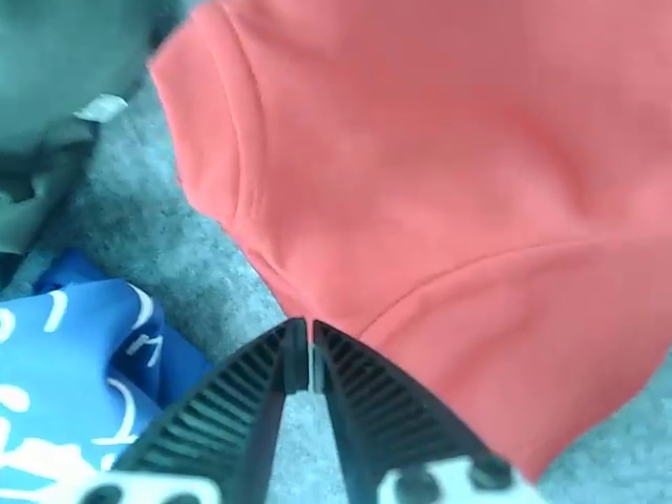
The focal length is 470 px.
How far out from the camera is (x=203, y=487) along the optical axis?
7.5 centimetres

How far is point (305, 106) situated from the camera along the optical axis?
165mm

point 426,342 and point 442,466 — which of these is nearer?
point 442,466

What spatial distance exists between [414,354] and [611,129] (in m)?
0.106

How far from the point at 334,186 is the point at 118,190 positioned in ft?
0.267

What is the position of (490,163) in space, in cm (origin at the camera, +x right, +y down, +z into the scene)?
(5.5, -3.2, 16.8)

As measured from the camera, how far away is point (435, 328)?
0.568 feet

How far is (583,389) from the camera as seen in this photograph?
0.186 meters

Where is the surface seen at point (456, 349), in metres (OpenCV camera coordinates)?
(0.045, 0.035, 0.174)

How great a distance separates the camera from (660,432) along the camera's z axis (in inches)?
7.72

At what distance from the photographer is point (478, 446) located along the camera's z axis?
0.083m

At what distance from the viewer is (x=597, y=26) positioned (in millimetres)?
159

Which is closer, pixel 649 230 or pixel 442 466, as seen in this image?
pixel 442 466

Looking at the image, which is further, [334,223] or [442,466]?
[334,223]

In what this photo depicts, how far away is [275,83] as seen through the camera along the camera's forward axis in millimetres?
163

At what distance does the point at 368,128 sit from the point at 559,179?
0.228 feet

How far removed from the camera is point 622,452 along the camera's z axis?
0.199 meters

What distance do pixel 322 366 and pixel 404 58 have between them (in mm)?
108

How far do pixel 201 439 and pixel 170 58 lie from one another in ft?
0.426

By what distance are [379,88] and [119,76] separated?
0.084 m

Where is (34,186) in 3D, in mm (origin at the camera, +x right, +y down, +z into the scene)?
(-96, -22, 153)
